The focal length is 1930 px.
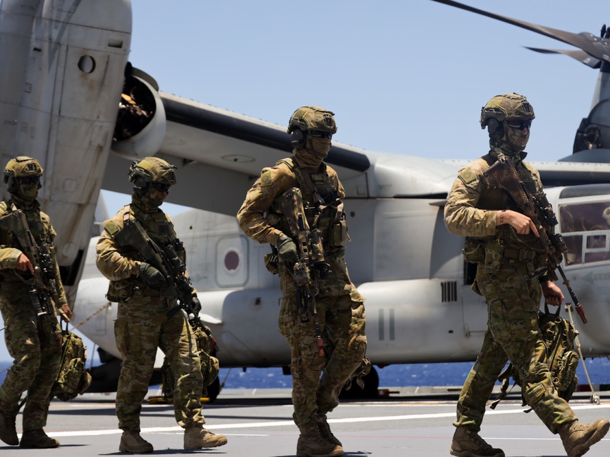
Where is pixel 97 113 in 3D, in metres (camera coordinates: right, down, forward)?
(-2.38, -1.33, 22.22)

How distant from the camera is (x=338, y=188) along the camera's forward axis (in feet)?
39.9

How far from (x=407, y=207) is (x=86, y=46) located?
22.1 feet

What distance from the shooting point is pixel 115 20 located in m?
21.7

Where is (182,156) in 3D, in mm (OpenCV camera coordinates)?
(-1728, -1019, 27348)

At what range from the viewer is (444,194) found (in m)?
26.6

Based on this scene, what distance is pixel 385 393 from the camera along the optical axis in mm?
30681

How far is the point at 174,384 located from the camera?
1291cm

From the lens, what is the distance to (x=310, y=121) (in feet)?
39.0

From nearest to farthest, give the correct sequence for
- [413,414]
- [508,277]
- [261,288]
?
[508,277] → [413,414] → [261,288]

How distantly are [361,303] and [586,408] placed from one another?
771 centimetres

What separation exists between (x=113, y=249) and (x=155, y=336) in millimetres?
647

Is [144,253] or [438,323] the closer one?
[144,253]

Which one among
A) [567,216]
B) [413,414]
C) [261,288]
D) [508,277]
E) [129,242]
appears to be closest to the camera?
[508,277]

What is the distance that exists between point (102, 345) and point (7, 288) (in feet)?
55.8

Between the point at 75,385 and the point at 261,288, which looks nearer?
the point at 75,385

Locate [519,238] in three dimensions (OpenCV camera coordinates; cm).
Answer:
(121, 5, 1088)

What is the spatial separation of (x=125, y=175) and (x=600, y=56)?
12.8 metres

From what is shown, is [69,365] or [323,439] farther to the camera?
[69,365]

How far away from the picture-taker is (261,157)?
27.5 meters

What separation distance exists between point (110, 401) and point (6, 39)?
12.0m

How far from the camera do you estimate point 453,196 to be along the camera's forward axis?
11186mm

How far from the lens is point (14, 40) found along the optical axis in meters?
22.1
